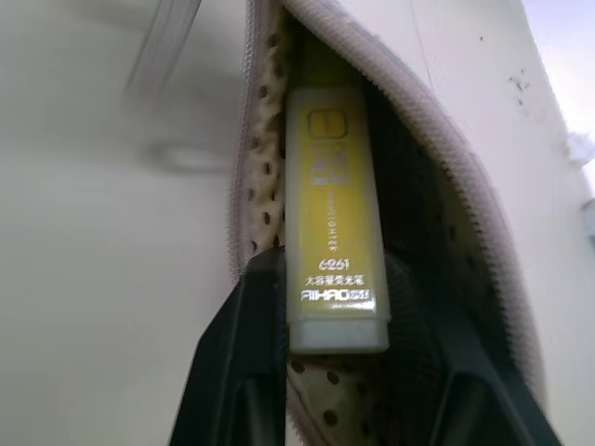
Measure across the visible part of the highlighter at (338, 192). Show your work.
True size ≈ 2.2 cm
Edges: (287, 194), (376, 192)
Size in pixels = √((376 − 287)² + (194 − 192)²) = 89 px
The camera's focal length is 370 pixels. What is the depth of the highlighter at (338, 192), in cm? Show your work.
Distance from the camera = focal length × true size / size in pixels = 370 × 2.2 / 89 = 9.1 cm
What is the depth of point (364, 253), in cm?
8.1
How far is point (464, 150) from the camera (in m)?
0.068
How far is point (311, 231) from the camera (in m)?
0.084
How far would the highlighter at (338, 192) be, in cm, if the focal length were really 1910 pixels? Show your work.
Distance from the camera = focal length × true size / size in pixels = 1910 × 2.2 / 89 = 47.2 cm
